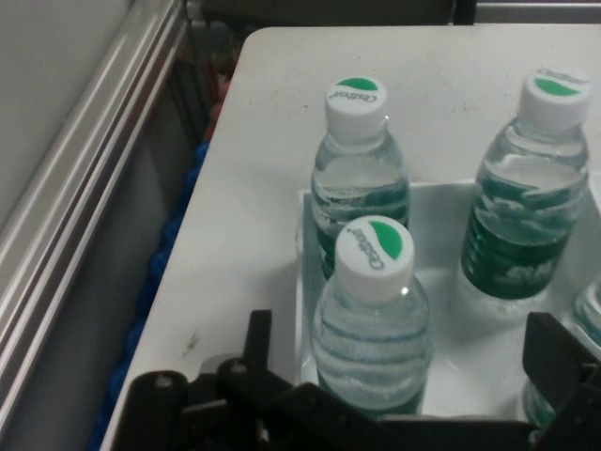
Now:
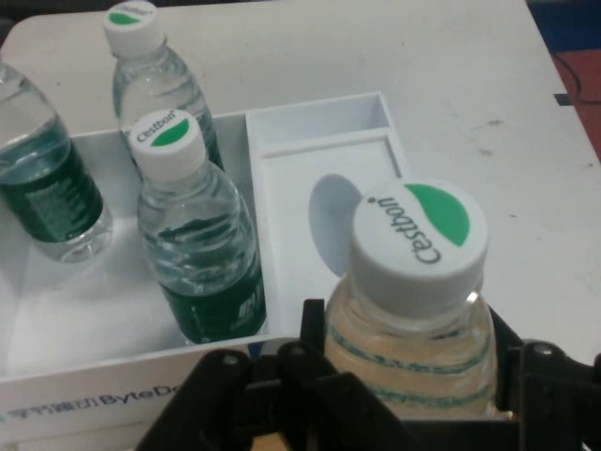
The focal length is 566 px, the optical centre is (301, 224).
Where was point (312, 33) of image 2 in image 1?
[580, 66]
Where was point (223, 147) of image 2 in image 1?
hidden
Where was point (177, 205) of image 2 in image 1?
out of view
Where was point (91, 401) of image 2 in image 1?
out of view
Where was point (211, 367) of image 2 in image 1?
on the gripper
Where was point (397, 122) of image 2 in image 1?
out of view
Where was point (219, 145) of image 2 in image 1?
hidden
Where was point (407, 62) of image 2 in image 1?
out of view
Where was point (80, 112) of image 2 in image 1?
hidden
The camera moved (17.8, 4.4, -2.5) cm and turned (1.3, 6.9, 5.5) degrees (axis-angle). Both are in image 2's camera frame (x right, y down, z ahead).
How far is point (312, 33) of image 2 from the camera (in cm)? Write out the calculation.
In image 1: (580, 66)
Lens distortion: small
With the camera's turn undone = (580, 66) rotated by (-1.3, -6.9, -5.5) degrees = (484, 66)
Disparity in x = 484 - 312 = 172 px
Pixels from centre = 484 - 301 = 183 px
Depth = (focal length × move right - pixels from centre × move ahead) / disparity = (566 × 17.8 - 183 × (-2.5)) / 172 = (10074.8 - (-457.5)) / 172 = 10532.3 / 172 = 61.2 cm
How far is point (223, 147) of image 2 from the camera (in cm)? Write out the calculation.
In image 1: hidden, so can't triangulate
Depth ≈ 44.2 cm
